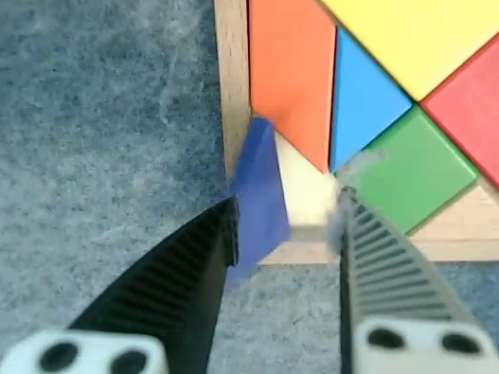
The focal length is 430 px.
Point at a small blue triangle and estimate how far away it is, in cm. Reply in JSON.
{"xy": [368, 101], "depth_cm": 13.3}
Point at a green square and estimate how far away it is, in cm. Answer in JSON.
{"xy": [423, 172], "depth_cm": 14.1}
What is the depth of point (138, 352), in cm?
7.3
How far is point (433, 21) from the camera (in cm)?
12.3
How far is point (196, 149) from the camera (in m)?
0.151
